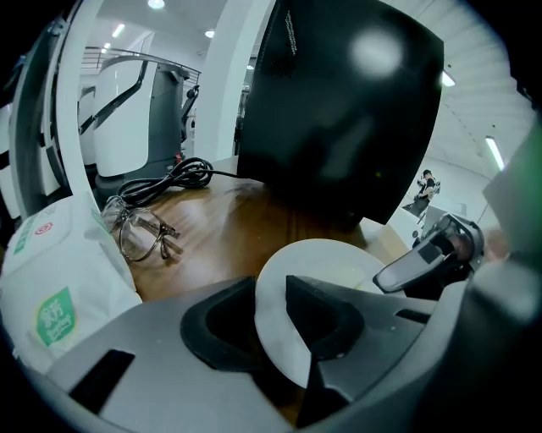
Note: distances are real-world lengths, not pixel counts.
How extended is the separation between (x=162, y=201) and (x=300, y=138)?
361 mm

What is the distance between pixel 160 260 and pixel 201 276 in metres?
0.073

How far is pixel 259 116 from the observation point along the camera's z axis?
0.254m

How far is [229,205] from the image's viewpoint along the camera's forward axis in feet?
0.986

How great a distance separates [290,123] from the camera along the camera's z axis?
249 millimetres

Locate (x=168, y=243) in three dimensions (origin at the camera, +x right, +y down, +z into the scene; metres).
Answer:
(-0.173, 0.047, 0.180)

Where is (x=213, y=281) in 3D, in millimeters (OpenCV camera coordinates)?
(-78, 90, 154)

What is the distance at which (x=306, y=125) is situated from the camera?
243 mm

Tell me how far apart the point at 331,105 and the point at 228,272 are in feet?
1.211

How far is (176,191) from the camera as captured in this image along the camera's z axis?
298 mm

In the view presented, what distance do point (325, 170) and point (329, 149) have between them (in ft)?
0.167

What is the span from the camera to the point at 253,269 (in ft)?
0.608

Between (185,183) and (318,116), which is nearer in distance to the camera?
(318,116)

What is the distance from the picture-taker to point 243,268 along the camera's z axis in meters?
0.182

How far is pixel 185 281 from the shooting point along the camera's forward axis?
143 mm

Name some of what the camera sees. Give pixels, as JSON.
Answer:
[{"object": "black cable", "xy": [169, 178]}]
